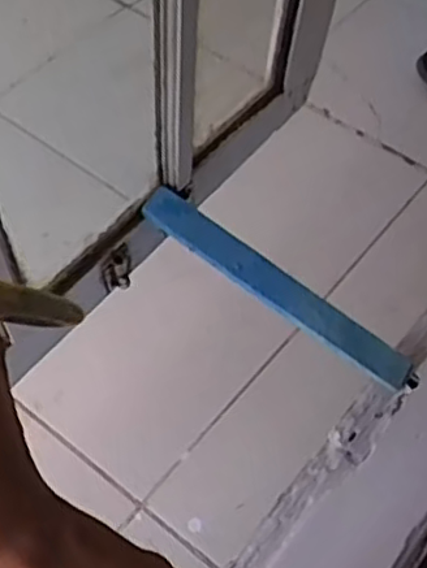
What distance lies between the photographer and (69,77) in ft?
4.203

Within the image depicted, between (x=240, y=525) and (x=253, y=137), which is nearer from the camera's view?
(x=253, y=137)

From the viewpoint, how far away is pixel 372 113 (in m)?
1.215

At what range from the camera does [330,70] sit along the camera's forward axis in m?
1.307

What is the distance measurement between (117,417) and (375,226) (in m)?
0.477

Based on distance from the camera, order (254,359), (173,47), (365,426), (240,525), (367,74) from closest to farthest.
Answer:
(173,47)
(365,426)
(240,525)
(254,359)
(367,74)

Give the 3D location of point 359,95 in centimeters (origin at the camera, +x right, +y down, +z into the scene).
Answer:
(24.3, -31.4, 123.9)

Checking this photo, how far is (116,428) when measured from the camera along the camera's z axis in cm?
99.1

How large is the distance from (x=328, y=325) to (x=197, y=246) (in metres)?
0.130

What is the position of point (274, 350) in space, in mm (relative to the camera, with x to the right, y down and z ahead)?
(77, 84, 949)

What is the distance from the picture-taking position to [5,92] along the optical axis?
127.6 centimetres

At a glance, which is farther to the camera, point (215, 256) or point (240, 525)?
point (240, 525)

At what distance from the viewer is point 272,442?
0.890 metres

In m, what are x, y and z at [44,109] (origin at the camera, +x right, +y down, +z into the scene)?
(-0.278, -0.290, 1.291)

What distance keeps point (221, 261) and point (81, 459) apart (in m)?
0.414

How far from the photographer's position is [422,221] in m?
1.035

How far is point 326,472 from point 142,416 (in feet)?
1.437

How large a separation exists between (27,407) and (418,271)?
0.522 meters

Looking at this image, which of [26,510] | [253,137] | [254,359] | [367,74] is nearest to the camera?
[26,510]

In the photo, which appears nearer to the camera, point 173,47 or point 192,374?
point 173,47

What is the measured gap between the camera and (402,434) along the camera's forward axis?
0.611 meters

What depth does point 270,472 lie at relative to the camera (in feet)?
2.880

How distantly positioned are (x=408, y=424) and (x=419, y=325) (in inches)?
3.98
